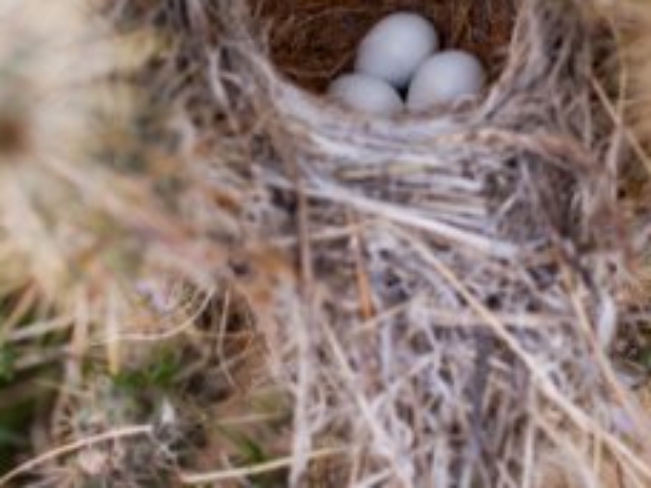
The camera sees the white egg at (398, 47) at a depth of 54.0 cm.
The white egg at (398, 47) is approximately 1.4 cm in width.
